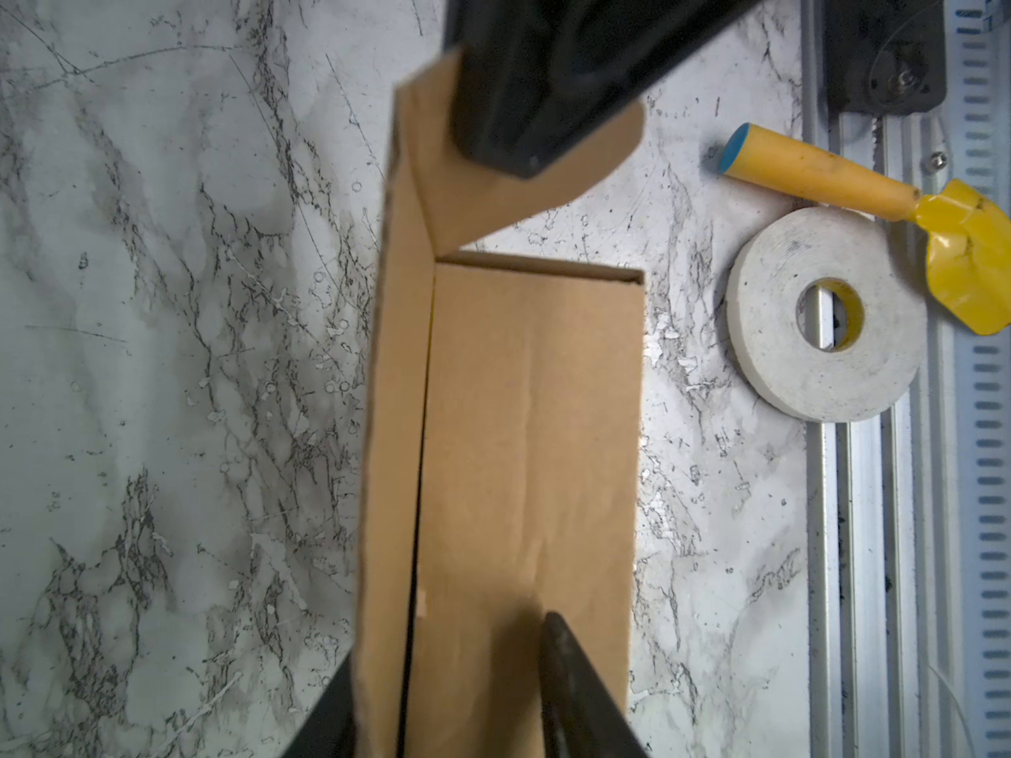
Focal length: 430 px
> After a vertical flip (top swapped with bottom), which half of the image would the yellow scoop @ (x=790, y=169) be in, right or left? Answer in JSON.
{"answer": "right"}
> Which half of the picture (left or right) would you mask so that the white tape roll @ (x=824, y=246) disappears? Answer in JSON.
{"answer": "right"}
